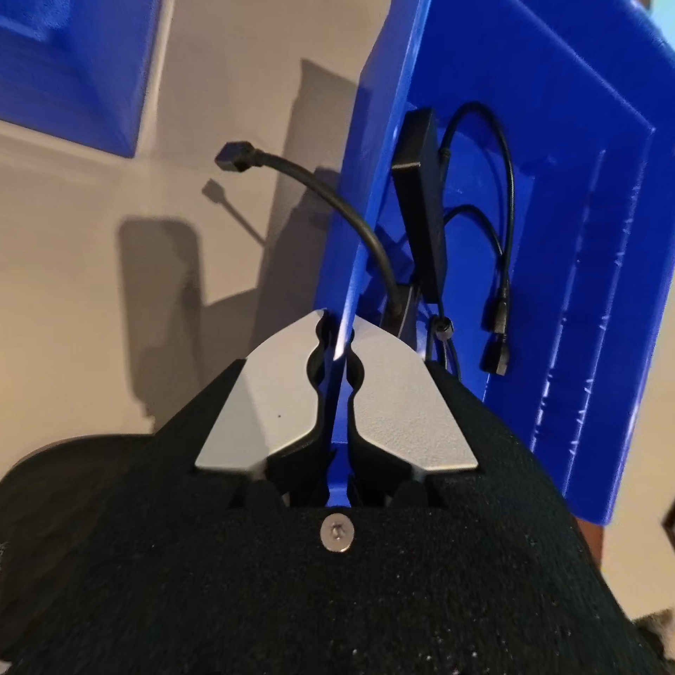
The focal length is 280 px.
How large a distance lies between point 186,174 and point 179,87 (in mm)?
63

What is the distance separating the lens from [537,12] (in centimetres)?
15.2

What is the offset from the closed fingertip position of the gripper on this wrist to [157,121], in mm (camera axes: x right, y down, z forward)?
(-126, -141, 56)

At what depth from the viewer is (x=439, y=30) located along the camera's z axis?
165mm

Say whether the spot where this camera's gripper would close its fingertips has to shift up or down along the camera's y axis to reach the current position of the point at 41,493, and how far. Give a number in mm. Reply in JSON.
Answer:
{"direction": "down", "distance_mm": 99}

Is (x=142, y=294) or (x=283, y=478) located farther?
(x=142, y=294)

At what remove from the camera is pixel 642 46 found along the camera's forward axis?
0.158 meters

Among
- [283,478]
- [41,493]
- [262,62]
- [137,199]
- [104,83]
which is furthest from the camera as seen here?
[262,62]

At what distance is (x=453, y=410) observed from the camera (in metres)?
0.076

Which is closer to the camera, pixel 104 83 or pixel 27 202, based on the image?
pixel 104 83

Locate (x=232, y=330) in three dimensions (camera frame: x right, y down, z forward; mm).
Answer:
(-79, -5, 213)

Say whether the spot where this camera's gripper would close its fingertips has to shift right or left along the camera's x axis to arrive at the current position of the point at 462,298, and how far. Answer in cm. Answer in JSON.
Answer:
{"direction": "right", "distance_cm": 10.4}

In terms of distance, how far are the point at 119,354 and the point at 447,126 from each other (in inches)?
11.32

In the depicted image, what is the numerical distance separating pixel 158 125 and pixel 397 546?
0.900 feet

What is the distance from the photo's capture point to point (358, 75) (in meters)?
0.250

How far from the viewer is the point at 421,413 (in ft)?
0.247

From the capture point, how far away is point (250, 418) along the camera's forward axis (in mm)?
74

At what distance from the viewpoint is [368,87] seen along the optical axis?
0.509ft

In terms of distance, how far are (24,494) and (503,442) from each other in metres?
0.242

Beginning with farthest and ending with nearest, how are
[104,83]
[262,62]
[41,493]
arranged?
[262,62], [41,493], [104,83]

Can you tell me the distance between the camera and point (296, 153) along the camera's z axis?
231 mm

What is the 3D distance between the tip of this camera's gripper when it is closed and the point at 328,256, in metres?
0.044

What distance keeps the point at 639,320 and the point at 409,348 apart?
18.8 centimetres

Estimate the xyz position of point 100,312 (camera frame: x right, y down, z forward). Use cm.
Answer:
(-15.6, -1.7, 18.6)

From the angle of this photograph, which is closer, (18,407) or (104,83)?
(104,83)

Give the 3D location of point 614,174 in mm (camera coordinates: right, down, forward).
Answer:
(205, -121, 209)

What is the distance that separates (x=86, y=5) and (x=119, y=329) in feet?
0.509
